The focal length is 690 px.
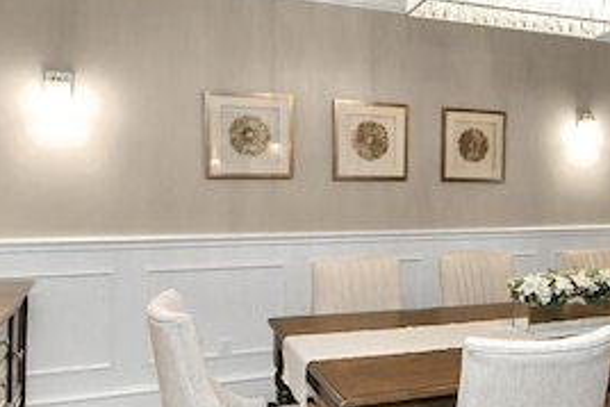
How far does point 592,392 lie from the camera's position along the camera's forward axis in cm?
175

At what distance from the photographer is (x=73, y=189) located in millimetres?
4054

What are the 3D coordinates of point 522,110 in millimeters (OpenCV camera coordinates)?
(1554, -666, 4728)

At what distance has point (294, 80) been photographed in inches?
170

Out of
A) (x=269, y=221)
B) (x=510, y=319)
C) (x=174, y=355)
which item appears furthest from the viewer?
(x=269, y=221)

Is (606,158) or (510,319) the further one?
(606,158)

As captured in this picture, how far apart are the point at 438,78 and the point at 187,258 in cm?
195

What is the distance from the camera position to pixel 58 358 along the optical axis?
4.04 m

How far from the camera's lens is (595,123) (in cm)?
490

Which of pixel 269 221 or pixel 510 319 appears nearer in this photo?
pixel 510 319

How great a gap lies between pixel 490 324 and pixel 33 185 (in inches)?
99.4

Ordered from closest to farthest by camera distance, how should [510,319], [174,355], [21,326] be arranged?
[174,355] → [510,319] → [21,326]

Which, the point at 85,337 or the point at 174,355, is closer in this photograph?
the point at 174,355

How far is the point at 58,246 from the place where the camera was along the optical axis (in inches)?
158

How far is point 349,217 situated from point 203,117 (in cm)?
106

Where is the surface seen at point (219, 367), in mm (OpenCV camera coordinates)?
(-461, 965, 4260)

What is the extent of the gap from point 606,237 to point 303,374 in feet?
11.3

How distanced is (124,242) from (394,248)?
161 centimetres

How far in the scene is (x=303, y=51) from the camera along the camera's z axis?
4.32 m

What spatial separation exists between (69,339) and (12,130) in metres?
1.14

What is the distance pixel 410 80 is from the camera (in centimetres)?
450

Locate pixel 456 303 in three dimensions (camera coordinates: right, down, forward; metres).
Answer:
(0.81, 0.53, 3.56)

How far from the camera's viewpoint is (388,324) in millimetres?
2914
